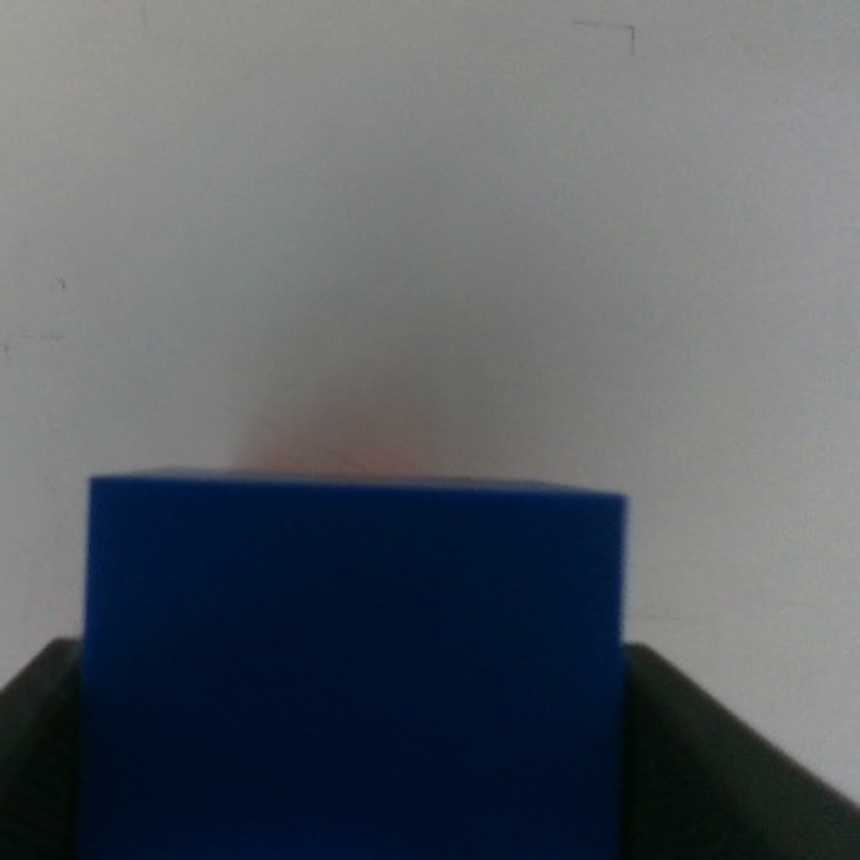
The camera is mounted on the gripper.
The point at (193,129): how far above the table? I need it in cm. 0.0
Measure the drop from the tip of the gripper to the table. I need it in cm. 12.1
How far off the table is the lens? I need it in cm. 24.1
